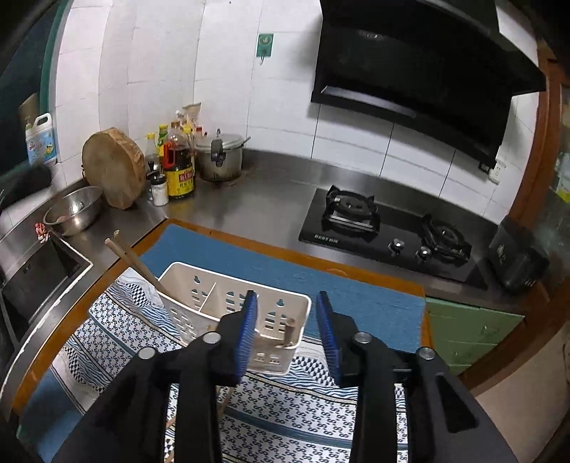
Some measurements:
Seen from the camera, the spot at pixel <104, 329> lies at a depth of 29.4 centimeters.
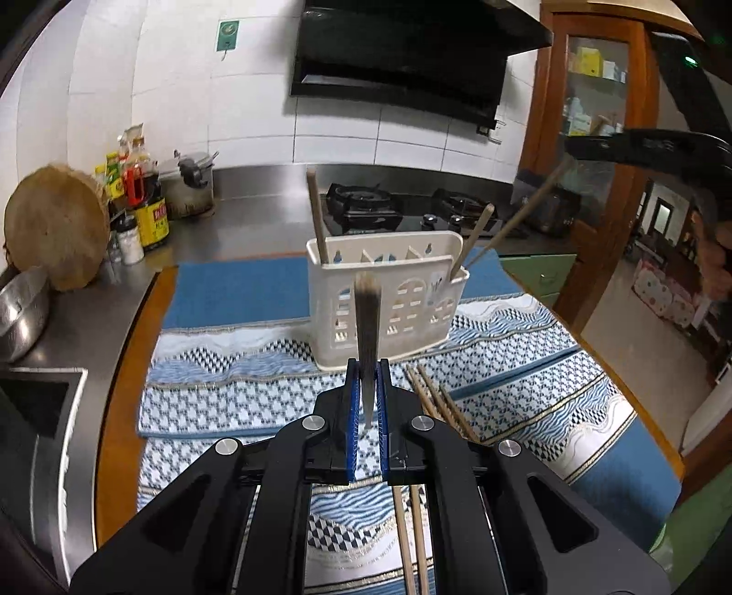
Seen from the camera, the spot at pixel <271, 277> lies at a depth of 46.2 centimeters.
